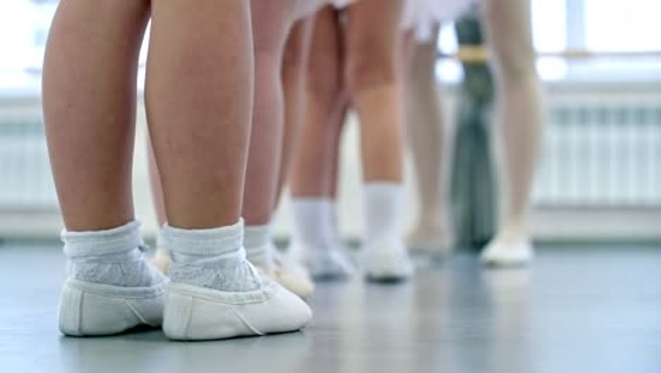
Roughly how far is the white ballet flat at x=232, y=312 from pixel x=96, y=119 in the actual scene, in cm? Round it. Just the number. 26
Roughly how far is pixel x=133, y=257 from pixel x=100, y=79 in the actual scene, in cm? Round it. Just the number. 21
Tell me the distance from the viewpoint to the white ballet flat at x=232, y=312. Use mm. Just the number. 1612
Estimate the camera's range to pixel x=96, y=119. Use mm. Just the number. 1614
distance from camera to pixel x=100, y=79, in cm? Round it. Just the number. 161
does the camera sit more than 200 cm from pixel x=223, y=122 No
